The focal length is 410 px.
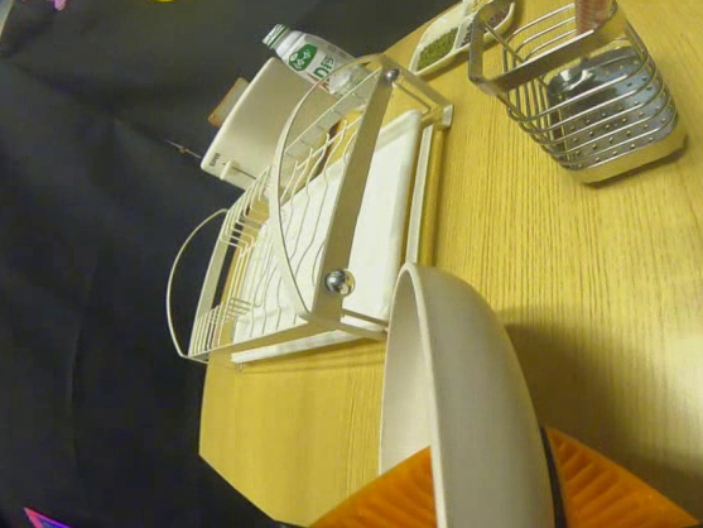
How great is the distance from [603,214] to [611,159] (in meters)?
0.035

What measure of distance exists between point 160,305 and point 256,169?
1.997ft

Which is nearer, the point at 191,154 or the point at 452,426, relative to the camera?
the point at 452,426

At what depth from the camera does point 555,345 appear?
17.6 centimetres

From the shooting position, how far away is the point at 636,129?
148 millimetres

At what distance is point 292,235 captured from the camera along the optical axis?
1.711 ft

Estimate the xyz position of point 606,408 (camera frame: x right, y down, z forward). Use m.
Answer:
(0.102, 0.072, 0.140)

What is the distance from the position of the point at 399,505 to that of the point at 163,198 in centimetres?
111.8

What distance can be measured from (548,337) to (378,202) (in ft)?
0.732

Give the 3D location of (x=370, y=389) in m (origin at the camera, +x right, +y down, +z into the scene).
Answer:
(0.009, 0.103, 0.289)

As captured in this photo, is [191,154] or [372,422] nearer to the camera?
[372,422]

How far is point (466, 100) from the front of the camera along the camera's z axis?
348mm

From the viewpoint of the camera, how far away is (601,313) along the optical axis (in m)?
0.161

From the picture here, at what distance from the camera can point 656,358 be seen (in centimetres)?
12.9

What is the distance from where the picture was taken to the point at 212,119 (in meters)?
0.588

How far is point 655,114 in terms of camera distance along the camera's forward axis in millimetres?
137

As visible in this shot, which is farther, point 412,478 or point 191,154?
point 191,154

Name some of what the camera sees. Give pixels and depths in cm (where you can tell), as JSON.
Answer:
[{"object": "small dish", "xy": [460, 29], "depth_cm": 39.7}, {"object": "white wire dish rack", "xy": [314, 219]}, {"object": "wire basket", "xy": [586, 99]}, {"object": "white plate", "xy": [466, 459], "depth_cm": 7.7}, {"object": "bottle", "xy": [311, 54], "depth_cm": 47.3}]
